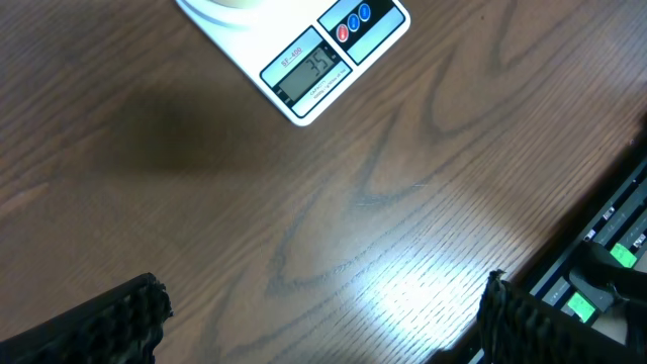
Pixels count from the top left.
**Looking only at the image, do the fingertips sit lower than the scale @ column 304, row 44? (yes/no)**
Yes

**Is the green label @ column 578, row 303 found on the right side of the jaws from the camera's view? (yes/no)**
Yes

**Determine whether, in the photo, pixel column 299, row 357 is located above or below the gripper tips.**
Below

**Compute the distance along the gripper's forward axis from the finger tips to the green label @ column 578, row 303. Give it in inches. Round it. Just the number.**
6

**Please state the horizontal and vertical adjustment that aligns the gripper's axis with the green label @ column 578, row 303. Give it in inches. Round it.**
right: 9 / down: 7

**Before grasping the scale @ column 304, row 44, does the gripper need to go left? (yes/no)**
Yes

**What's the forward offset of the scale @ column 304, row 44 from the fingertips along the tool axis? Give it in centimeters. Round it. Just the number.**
25

